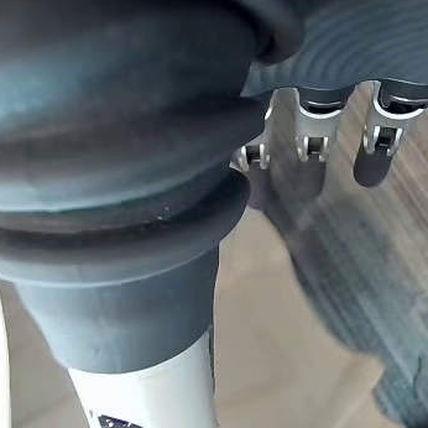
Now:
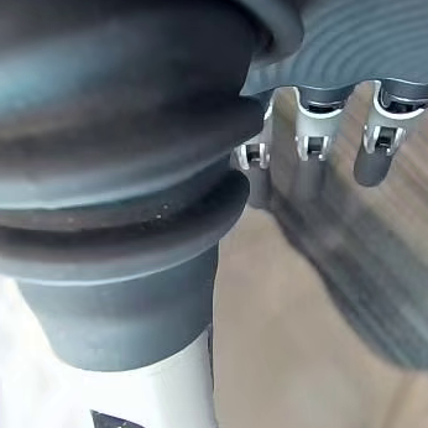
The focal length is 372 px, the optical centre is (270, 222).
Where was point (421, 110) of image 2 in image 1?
on the gripper
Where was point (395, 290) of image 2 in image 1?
[357, 279]
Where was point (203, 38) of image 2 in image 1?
on the gripper
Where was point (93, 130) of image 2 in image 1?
on the gripper
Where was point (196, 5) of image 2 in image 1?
on the gripper
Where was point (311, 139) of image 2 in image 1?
on the gripper
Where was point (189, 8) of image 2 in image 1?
on the gripper
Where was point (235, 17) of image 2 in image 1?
on the gripper
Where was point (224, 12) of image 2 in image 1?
on the gripper
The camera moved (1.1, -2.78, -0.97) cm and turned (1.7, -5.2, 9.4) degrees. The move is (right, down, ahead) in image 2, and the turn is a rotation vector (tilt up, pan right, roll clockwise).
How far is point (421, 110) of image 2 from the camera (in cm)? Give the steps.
Match in image 1: it moves with the camera, so can't triangulate
Depth by eye ≈ 13.4 cm
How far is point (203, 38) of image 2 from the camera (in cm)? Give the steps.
Match in image 1: it moves with the camera, so can't triangulate
Depth by eye ≈ 5.1 cm
